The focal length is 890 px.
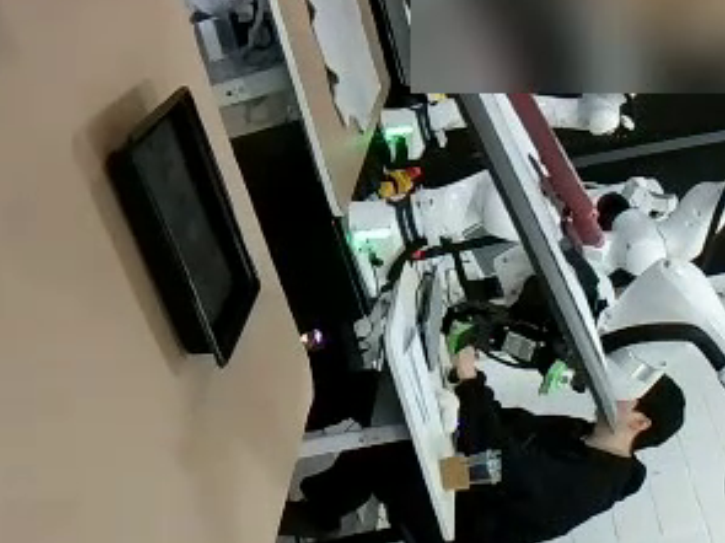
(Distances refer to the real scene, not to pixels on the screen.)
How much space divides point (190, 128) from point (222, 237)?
0.10m

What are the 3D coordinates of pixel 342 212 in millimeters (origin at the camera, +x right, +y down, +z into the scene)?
(-43, -123, 1856)

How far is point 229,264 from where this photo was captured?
757 mm

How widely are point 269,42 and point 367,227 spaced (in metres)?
0.47

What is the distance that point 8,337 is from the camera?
451 millimetres

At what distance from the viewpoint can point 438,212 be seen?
75.58 inches

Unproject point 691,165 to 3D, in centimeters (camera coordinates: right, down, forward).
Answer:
(183.1, -63.6, 478.7)

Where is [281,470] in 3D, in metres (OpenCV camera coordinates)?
(-0.077, 0.180, 0.801)

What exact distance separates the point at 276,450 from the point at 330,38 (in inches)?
54.85

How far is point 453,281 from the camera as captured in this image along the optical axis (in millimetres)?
2940

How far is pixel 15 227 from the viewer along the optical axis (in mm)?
480

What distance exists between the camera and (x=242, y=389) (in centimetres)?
75.8

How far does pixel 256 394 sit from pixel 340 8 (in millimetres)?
1564

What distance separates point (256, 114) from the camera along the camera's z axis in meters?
1.90

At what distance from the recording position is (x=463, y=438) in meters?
2.38

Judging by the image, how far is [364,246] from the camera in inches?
76.45
